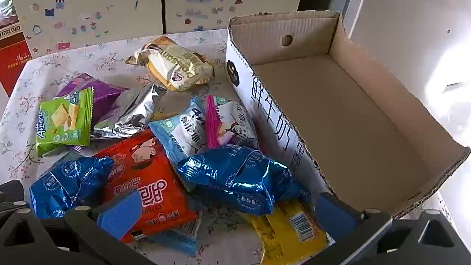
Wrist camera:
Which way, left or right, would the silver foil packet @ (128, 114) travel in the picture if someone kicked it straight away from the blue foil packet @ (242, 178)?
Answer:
left
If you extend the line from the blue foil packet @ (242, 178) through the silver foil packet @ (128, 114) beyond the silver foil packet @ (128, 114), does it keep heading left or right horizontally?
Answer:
left
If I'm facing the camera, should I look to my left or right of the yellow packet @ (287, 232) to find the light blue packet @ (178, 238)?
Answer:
right
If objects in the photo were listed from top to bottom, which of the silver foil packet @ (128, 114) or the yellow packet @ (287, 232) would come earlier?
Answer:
the silver foil packet
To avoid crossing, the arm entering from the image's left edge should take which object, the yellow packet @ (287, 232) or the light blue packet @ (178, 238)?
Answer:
the light blue packet
